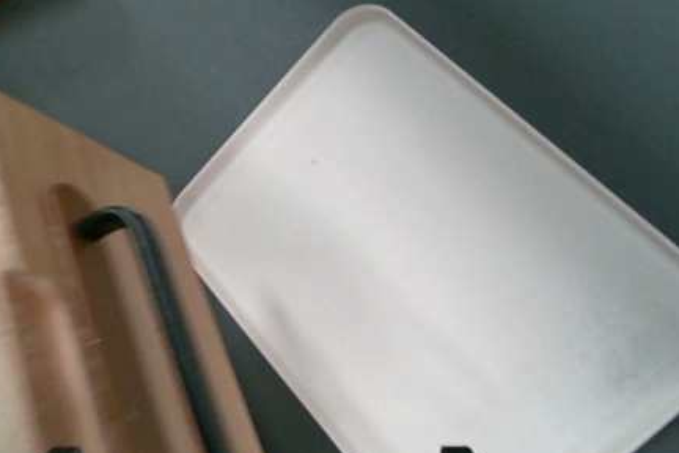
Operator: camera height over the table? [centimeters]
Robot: 47.0 cm
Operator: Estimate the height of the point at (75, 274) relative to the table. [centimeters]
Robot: 26.7 cm
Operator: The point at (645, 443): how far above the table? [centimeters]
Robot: 0.0 cm
